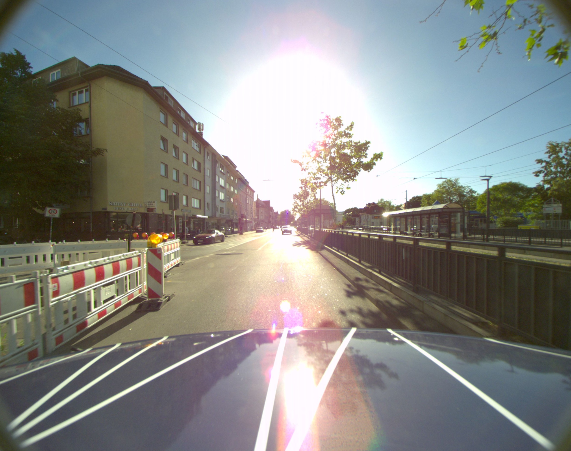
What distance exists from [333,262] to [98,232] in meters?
19.8

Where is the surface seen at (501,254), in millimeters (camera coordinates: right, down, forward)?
(11767, 1469, 10955)

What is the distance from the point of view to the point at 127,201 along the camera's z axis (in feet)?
57.2

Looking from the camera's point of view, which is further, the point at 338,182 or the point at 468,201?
the point at 468,201

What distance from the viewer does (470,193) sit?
66579 millimetres

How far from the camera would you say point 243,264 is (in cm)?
887

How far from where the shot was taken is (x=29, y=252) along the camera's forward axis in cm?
731

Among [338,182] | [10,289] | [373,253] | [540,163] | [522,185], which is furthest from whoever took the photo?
[522,185]

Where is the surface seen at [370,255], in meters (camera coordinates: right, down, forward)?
(2.29, 0.77, 5.46)

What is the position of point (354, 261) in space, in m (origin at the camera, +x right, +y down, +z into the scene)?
(2.31, 1.13, 6.79)

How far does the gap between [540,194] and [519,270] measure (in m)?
43.5

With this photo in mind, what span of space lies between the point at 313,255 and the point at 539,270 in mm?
8515

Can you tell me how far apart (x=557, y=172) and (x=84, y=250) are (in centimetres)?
5763

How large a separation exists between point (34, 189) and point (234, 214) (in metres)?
34.3

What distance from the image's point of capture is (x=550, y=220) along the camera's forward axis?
105 ft

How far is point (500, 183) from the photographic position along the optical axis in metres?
38.7

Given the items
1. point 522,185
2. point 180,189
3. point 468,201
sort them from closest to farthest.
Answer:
1. point 180,189
2. point 522,185
3. point 468,201

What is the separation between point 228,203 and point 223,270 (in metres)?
36.8

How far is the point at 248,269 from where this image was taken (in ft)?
25.7

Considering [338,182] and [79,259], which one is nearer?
[79,259]

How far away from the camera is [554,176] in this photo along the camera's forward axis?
106ft

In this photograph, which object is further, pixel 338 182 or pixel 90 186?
pixel 90 186

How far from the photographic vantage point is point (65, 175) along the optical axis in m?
14.9
